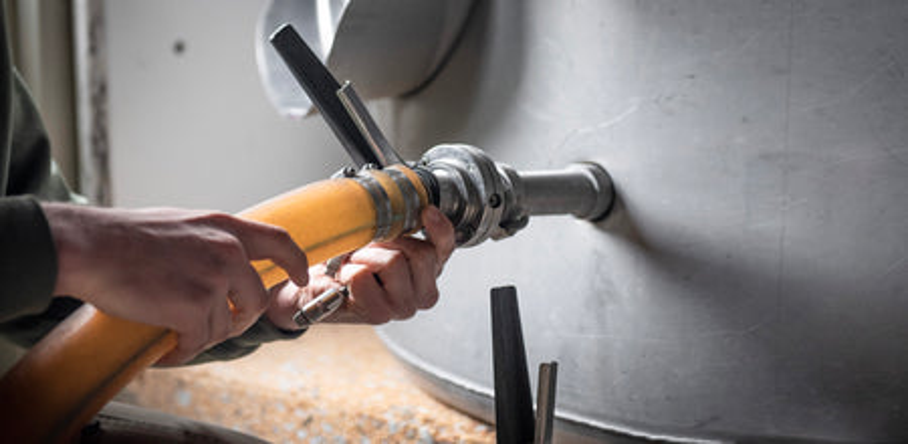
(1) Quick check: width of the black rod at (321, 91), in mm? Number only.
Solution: 24
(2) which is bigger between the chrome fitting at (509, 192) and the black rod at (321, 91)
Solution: chrome fitting
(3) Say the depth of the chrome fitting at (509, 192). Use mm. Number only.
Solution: 1080
